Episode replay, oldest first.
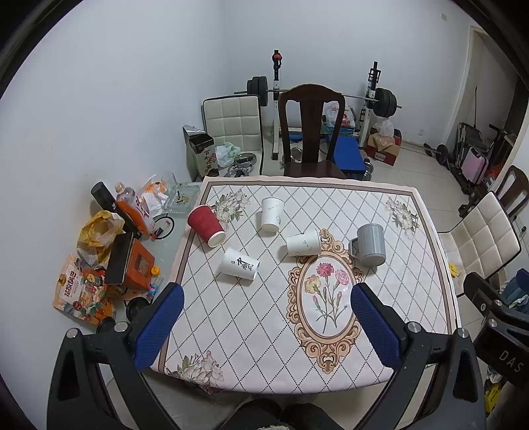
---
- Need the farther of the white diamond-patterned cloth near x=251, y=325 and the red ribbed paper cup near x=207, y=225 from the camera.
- the red ribbed paper cup
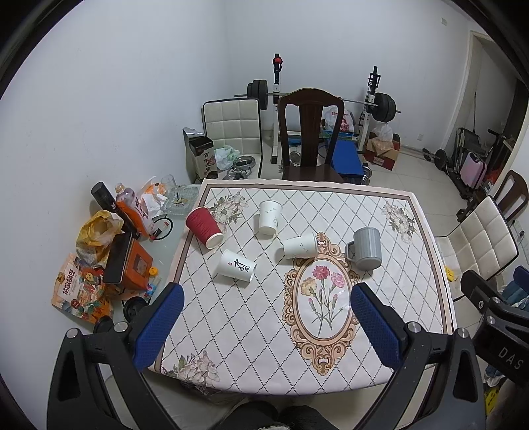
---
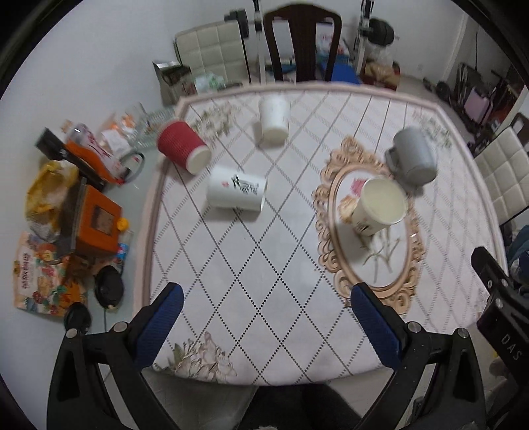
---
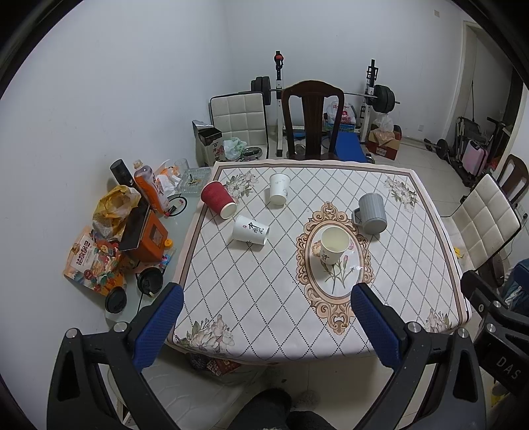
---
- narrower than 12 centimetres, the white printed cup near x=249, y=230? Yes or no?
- yes
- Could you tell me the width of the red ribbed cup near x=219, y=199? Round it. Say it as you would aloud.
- eight centimetres
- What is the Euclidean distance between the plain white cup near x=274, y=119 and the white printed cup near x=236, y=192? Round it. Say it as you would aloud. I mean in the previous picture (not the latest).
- eighteen centimetres
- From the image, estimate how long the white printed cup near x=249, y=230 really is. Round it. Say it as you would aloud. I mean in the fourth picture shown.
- ten centimetres
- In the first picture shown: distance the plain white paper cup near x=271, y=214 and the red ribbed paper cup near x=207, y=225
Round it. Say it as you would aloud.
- nineteen centimetres
